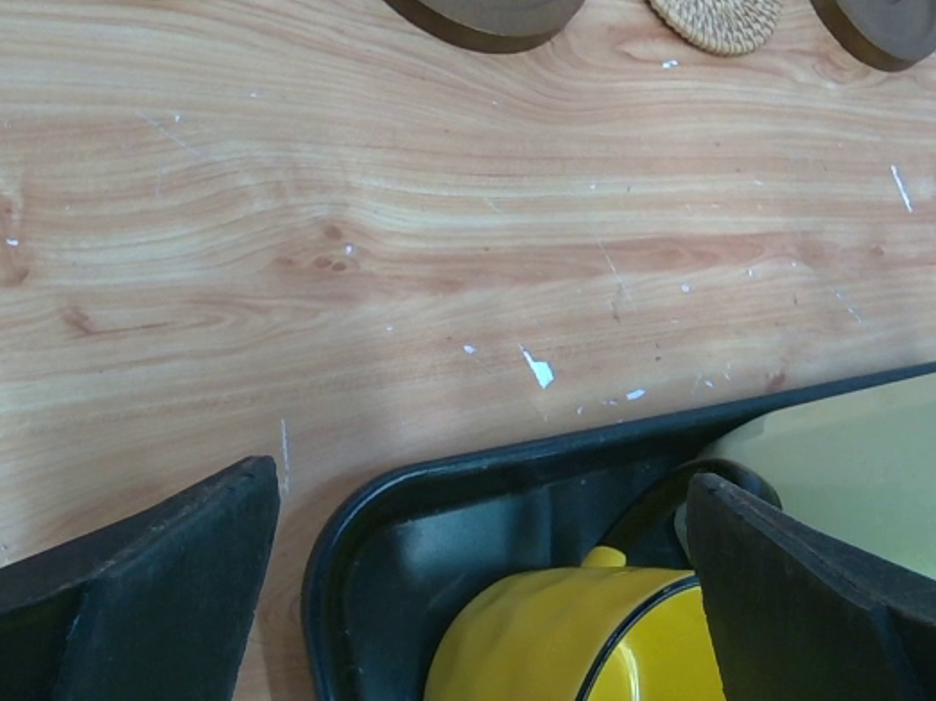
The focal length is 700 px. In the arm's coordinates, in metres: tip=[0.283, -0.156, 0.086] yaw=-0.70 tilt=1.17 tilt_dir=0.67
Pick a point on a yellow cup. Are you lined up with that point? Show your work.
Yellow cup: at (562, 694)
Going straight down, the gripper lands at: (396, 503)
Error right in the image ~ 0.020 m
Error up in the image ~ -0.043 m
Image right, in the arm's axes = (cos(yaw), sin(yaw)) = (cos(-0.70), sin(-0.70)) = (0.765, -0.644)
Image up, in the arm's axes = (-sin(yaw), cos(yaw)) = (0.644, 0.765)
Move = error right * image right + error up * image up = 0.020 * (0.765, -0.644) + (-0.043) * (0.644, 0.765) = (-0.012, -0.046) m
Target = tip + move = (0.283, -0.156) + (-0.012, -0.046) = (0.271, -0.202) m
Distance to move = sqrt((-0.012)**2 + (-0.046)**2) = 0.048 m
Lined up (within 0.02 m)? 0.048 >= 0.02, so no
